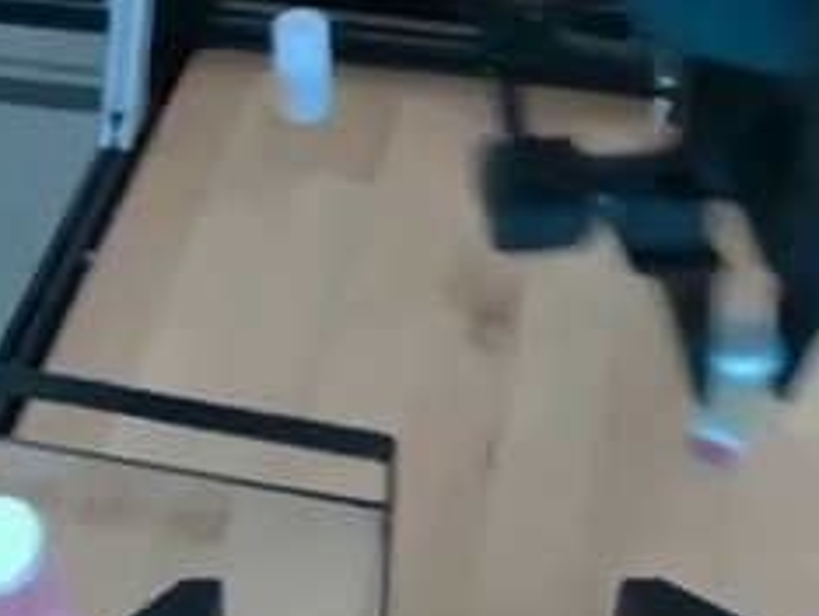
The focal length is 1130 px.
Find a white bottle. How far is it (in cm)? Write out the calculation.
Location: (299, 29)
Endpoints: (298, 8), (308, 123)
Span in pixels = sqrt((308 - 298)**2 + (123 - 8)**2) = 115 px
Physical span ~ 6.6 cm
Distance = focal length * physical span / span in pixels = 1130 * 6.6 / 115 = 64.9 cm
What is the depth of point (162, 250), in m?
0.640
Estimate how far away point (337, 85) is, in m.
0.720
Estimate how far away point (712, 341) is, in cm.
38.7
